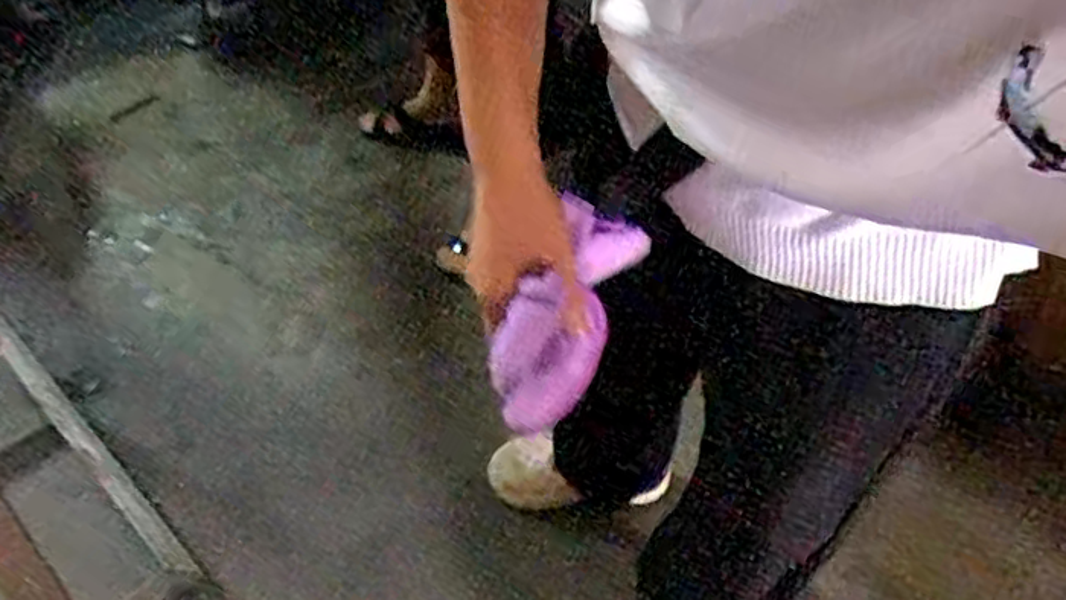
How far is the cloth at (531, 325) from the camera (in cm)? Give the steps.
Endpoints: (612, 218), (506, 426)
Physical size ≈ 14.7 cm
Apparent size = √((612 - 506)² + (426 - 218)²) = 233 px
Focal length ≈ 890 px
Depth = focal length × physical size / apparent size = 890 × 14.7 / 233 = 56.2 cm
